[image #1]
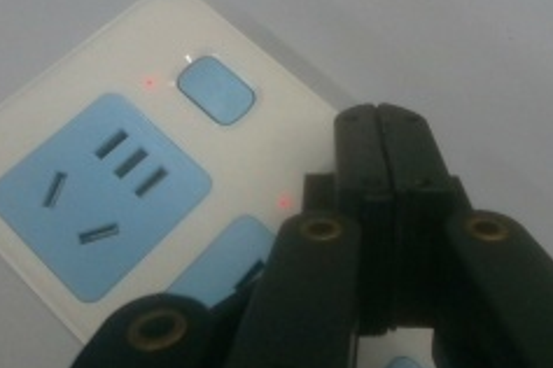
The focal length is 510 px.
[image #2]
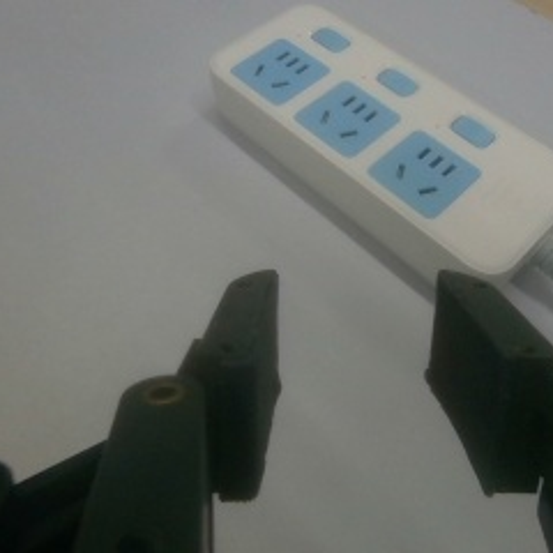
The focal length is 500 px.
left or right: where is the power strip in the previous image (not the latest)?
left
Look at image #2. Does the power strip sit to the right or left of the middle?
right
